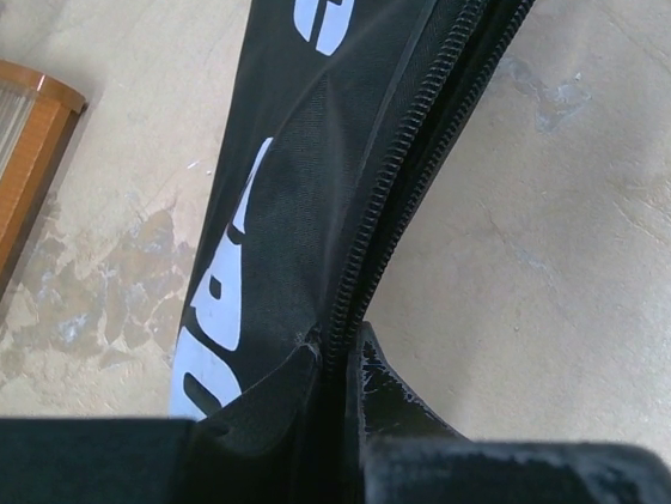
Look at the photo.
What's the camera's distance to the spot at pixel column 213, row 143?
A) 53.3 centimeters
B) 92.0 centimeters
C) 158.6 centimeters
D) 30.9 centimeters
=> D
Let me know the depth of the spot at pixel column 73, row 287.
A) 14.8 centimeters
B) 31.9 centimeters
=> B
What's the depth of the spot at pixel column 523, row 309 in this frame?
A) 11.6 centimeters
B) 2.5 centimeters
C) 24.7 centimeters
D) 5.4 centimeters
=> C
Could you estimate how far the spot at pixel column 328, row 345 is from the camera?
A) 7.4 centimeters
B) 12.0 centimeters
C) 4.5 centimeters
D) 19.4 centimeters
=> B
Give the depth of the spot at pixel column 599, row 119 relative to the camera.
A) 25.1 centimeters
B) 48.6 centimeters
C) 12.9 centimeters
=> A
between the spot at pixel column 400, row 87 and the spot at pixel column 554, row 182 which is further from camera
A) the spot at pixel column 400, row 87
B) the spot at pixel column 554, row 182
=> B
